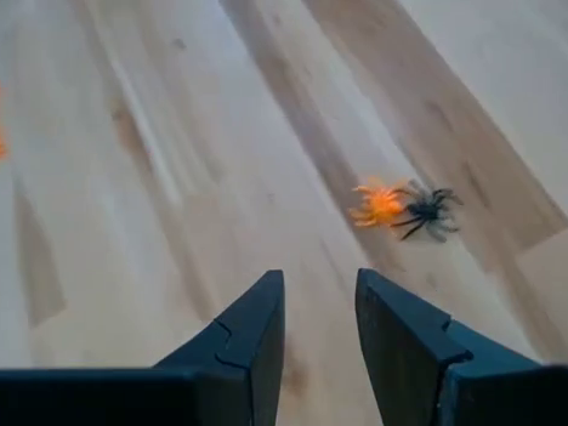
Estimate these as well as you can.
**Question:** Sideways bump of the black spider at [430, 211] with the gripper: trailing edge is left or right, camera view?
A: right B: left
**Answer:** B

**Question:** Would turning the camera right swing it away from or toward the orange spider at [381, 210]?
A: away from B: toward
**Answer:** B

